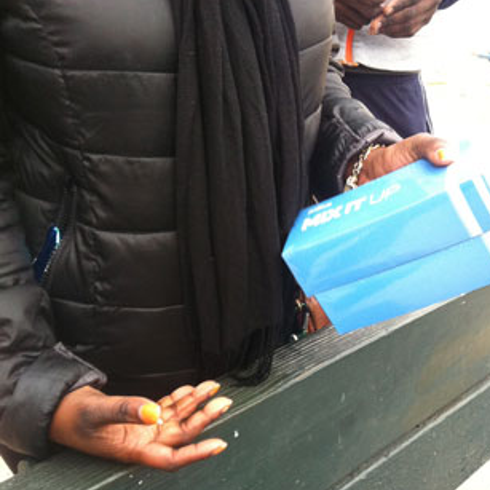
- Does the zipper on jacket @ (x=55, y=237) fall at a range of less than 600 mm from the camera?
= Nope
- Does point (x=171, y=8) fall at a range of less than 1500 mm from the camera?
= Yep
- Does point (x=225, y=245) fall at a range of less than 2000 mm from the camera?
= Yep
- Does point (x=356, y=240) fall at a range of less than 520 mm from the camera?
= Nope
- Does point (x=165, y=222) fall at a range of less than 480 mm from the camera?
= Nope
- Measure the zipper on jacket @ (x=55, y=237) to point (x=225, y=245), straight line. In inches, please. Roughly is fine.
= 7
